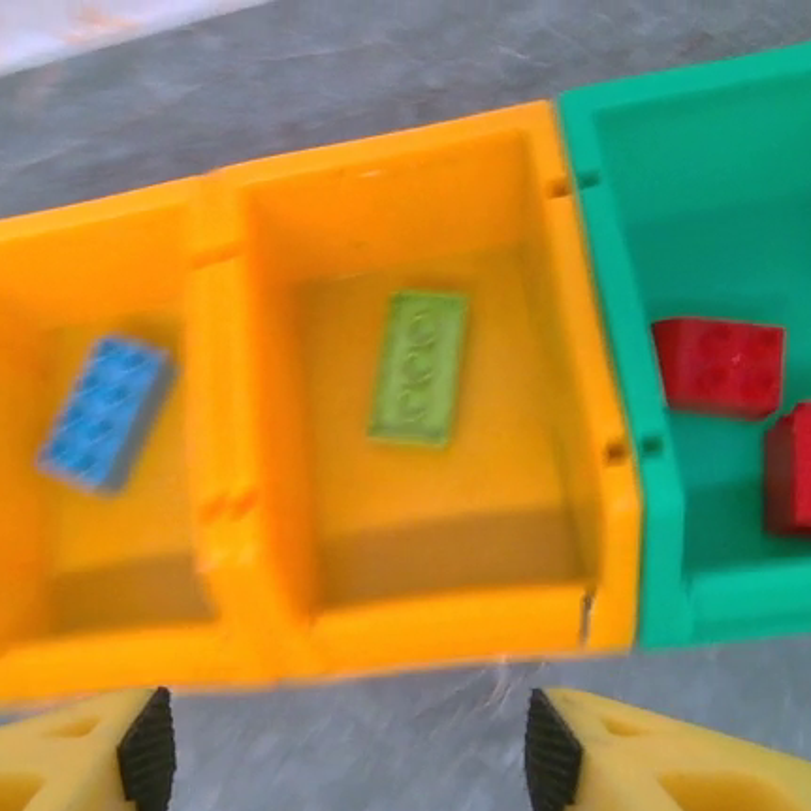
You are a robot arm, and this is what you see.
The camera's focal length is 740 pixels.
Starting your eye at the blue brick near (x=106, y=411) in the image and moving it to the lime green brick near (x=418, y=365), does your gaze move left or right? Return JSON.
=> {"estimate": "right"}
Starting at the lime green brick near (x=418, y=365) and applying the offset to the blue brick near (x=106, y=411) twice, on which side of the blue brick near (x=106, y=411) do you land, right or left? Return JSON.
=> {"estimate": "left"}
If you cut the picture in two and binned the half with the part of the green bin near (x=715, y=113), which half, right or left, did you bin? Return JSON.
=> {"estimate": "right"}
